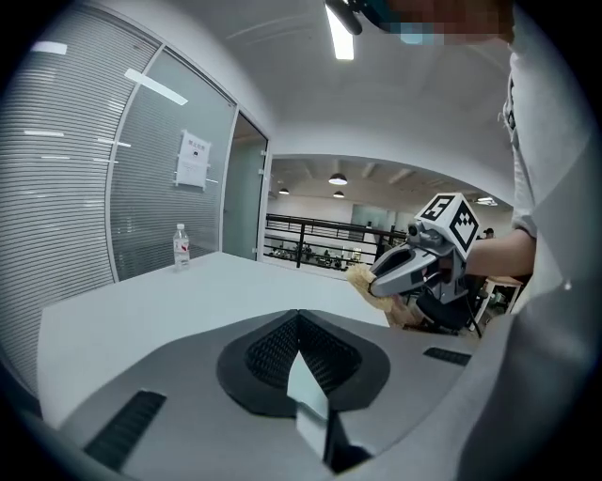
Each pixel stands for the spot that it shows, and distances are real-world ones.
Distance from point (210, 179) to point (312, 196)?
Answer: Best guess: 3313 millimetres.
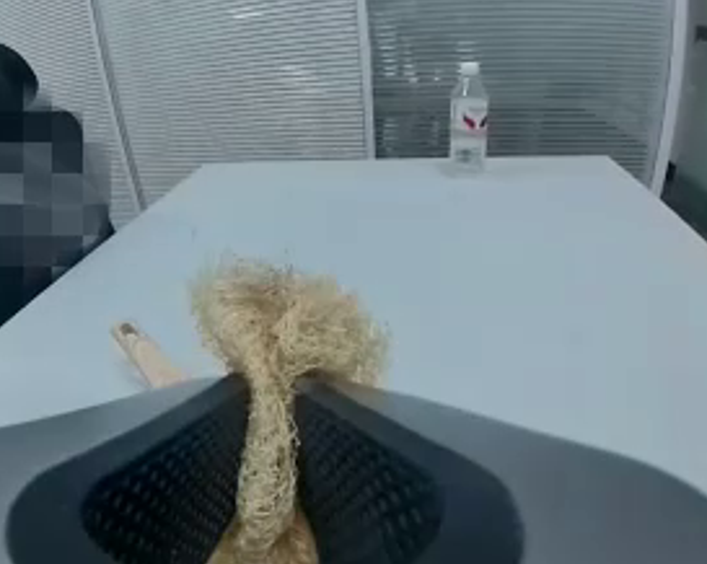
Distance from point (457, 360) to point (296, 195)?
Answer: Best guess: 455 millimetres.
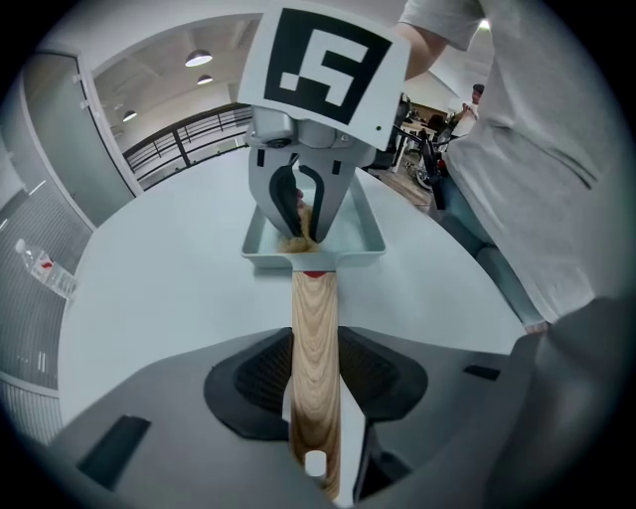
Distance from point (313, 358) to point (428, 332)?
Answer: Best guess: 141 millimetres.
